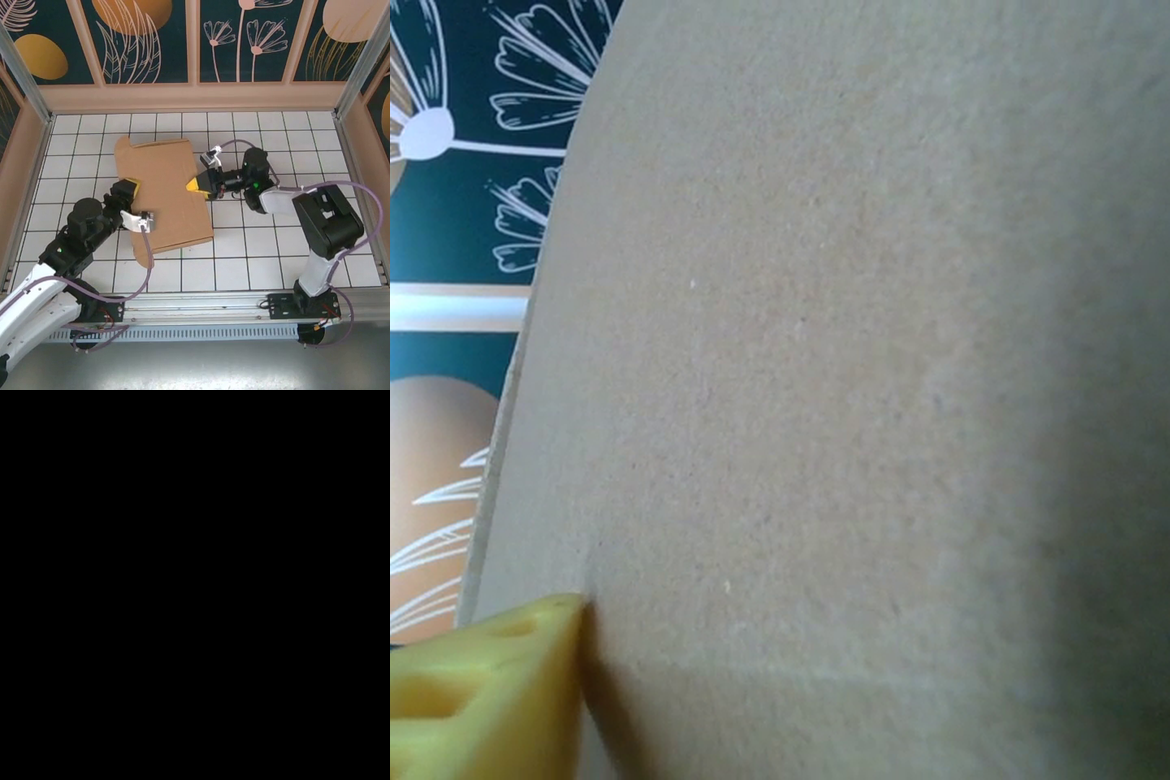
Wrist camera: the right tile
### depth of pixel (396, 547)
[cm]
54.6 centimeters.

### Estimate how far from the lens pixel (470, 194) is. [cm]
58.1 centimeters.

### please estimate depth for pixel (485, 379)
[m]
0.574 meters.

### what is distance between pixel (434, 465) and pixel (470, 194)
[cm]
24.9 centimeters.

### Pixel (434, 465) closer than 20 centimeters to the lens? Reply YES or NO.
NO.

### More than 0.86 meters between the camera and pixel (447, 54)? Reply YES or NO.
NO.

